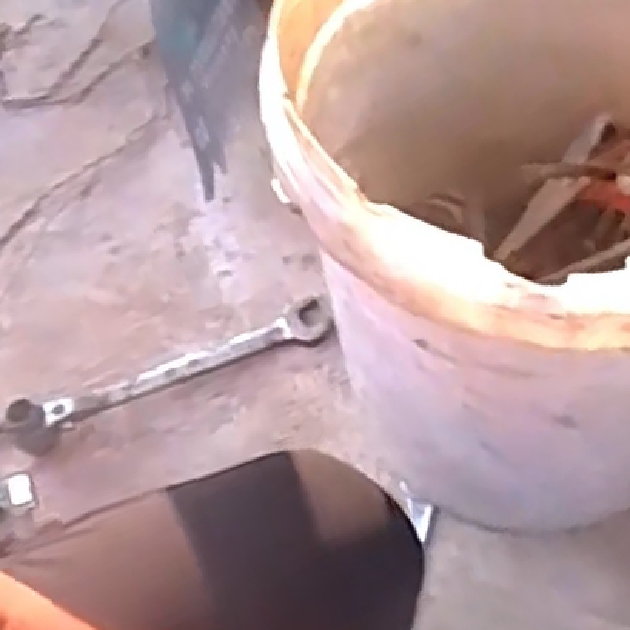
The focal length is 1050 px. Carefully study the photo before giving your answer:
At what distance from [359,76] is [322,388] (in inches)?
10.86

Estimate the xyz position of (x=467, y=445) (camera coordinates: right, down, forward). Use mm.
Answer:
(93, 79, 650)

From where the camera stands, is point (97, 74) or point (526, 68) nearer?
point (526, 68)

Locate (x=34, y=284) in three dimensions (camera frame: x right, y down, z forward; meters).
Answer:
(-0.270, -0.030, 1.008)

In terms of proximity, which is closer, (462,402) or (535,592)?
(462,402)

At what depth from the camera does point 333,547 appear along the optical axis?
543 mm

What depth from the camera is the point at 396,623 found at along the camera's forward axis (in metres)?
0.54

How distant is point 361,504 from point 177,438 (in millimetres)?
365

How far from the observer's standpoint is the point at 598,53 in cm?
73.1

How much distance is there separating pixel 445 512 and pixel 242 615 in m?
0.28

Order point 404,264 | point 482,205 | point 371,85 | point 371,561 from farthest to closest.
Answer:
point 482,205 → point 371,85 → point 371,561 → point 404,264

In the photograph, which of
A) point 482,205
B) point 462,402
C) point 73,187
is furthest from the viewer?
point 73,187

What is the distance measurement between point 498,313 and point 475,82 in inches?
12.42

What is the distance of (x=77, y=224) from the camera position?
1.02 m

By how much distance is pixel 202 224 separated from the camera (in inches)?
38.78

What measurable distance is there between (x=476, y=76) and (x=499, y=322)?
1.030 ft

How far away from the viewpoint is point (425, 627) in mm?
759

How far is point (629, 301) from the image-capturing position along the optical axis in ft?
1.53

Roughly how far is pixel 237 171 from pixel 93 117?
0.749 ft

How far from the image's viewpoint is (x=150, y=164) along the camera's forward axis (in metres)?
1.04

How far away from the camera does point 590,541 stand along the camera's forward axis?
762 millimetres

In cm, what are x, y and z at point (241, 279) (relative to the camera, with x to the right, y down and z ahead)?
(-6.6, -3.2, 93.3)

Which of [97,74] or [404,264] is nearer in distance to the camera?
[404,264]
